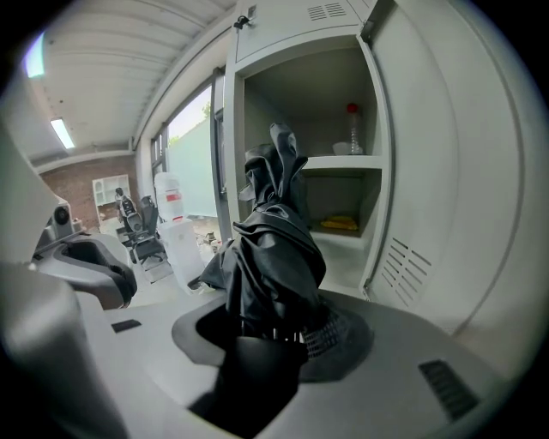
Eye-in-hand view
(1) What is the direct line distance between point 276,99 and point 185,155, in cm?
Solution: ~194.7cm
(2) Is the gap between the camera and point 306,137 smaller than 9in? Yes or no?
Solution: No
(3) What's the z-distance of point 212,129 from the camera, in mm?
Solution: That's 1108mm.
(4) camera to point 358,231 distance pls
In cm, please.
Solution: 41.5cm.
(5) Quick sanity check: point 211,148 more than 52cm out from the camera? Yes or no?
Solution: Yes
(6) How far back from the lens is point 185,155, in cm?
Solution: That's 158.8cm.
